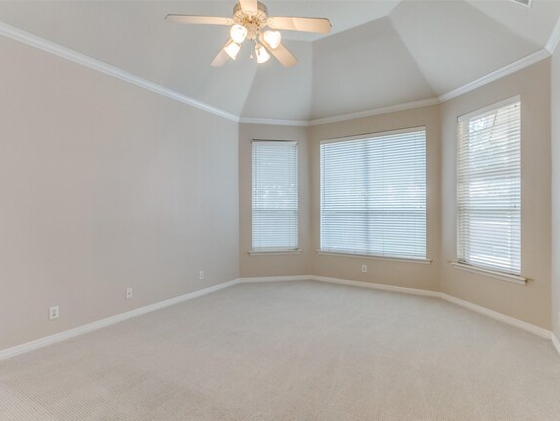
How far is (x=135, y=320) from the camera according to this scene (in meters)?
3.75

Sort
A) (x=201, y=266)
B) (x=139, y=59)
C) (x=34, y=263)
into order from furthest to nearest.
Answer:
(x=201, y=266), (x=139, y=59), (x=34, y=263)

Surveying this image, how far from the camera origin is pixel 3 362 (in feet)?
8.91

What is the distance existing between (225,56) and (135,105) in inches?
64.4

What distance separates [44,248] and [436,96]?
5095 mm

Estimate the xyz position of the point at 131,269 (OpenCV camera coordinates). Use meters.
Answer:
(-1.78, 0.71, 3.91)

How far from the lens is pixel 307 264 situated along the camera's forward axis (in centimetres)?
585

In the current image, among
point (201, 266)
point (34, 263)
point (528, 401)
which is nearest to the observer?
point (528, 401)

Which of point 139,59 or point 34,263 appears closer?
point 34,263

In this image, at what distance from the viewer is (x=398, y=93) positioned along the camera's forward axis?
4794 mm

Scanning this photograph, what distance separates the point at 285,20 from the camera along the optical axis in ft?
7.64

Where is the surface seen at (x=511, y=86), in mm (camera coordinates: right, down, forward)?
(2515, -1350, 3661)

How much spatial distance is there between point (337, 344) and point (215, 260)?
8.43 feet

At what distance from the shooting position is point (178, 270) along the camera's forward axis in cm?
452

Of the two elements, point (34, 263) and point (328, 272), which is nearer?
point (34, 263)

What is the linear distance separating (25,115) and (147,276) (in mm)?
2138

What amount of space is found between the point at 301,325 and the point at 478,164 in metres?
2.90

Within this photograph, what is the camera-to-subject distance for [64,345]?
3054 millimetres

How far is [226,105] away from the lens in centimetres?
511

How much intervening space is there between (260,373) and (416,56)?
13.3 ft

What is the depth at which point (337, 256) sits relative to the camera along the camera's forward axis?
562 centimetres

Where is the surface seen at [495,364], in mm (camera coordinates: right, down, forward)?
(1773, 1265, 2766)

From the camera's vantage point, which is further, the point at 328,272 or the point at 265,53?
the point at 328,272
